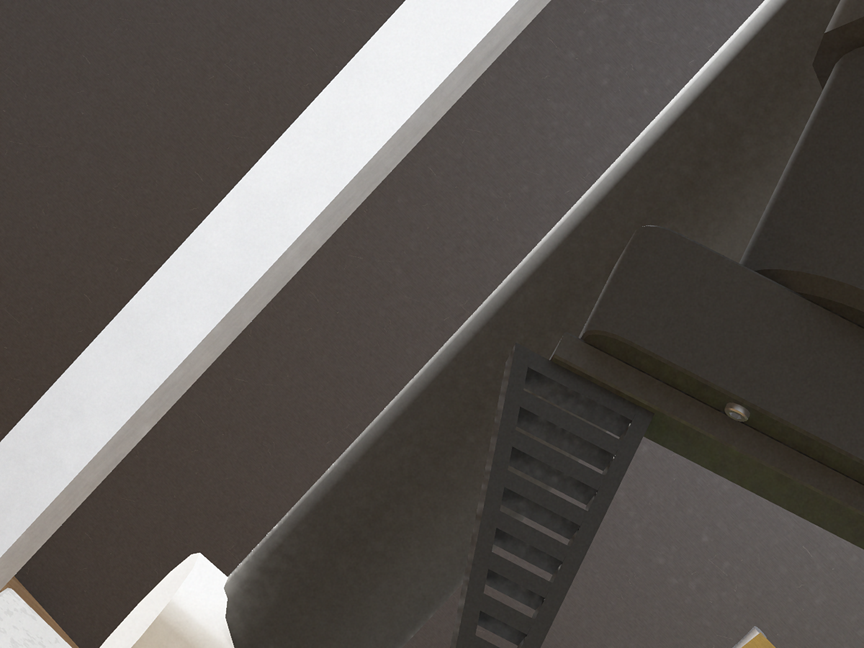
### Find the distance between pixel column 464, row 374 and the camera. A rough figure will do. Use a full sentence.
Along the camera's viewing axis, pixel column 464, row 374 is 945 millimeters out.

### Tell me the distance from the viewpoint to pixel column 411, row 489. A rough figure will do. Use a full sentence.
Pixel column 411, row 489 sits 943 millimeters from the camera.

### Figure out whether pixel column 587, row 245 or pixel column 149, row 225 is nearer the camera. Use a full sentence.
Of pixel column 149, row 225 and pixel column 587, row 245, nearest the camera position is pixel column 587, row 245.

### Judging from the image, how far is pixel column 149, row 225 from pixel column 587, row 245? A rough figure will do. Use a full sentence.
The Euclidean distance from pixel column 149, row 225 to pixel column 587, row 245 measures 2341 millimeters.

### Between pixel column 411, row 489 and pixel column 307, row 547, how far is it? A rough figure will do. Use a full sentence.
The straight-line distance between pixel column 307, row 547 and pixel column 411, row 489 is 46 millimeters.

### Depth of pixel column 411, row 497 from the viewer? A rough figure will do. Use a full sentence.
The depth of pixel column 411, row 497 is 942 millimeters.

